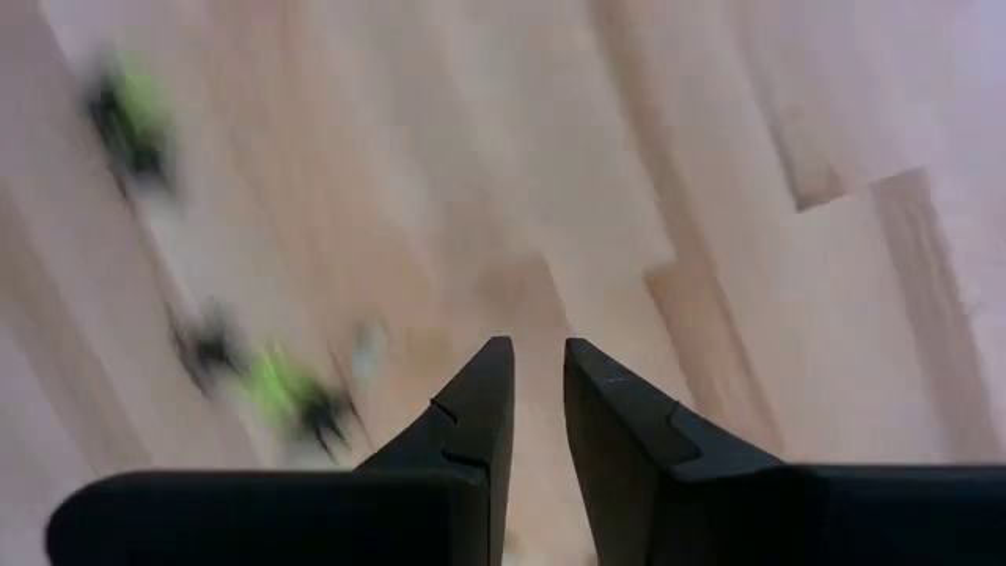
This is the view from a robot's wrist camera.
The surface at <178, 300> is 0.0 centimeters above the table.
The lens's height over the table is 18.2 centimeters.
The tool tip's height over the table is 7.7 centimeters.
